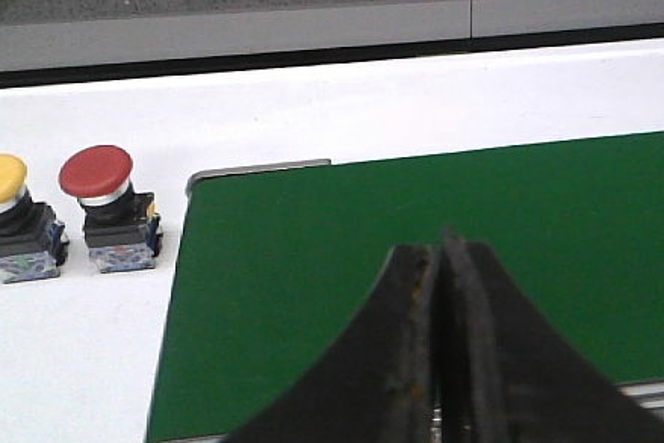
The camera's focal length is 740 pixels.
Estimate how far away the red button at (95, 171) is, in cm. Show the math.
Physical size: about 3.7 cm
Edge pixels: (61, 171), (130, 171)
Size in pixels = 130 - 61 = 69 px
Depth = focal length * physical size / size in pixels = 740 * 3.7 / 69 = 39.7 cm
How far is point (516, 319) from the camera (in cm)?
9.2
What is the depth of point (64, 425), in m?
0.38
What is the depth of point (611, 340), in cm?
32.8
